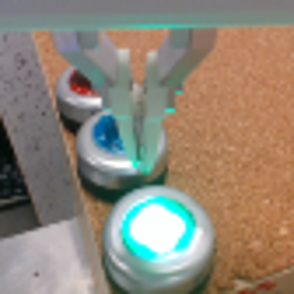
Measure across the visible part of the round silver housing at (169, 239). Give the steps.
Physical size: about 6.3 cm
Endpoints: (103, 239), (211, 239)
Size in pixels = 211 - 103 = 108 px
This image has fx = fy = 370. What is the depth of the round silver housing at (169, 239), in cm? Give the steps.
Distance = focal length * physical size / size in pixels = 370 * 6.3 / 108 = 21.6 cm
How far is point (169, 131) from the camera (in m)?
0.332
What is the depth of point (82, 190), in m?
0.286
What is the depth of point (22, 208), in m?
1.822
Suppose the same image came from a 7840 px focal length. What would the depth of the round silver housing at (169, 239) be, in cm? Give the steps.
Distance = focal length * physical size / size in pixels = 7840 * 6.3 / 108 = 457.3 cm
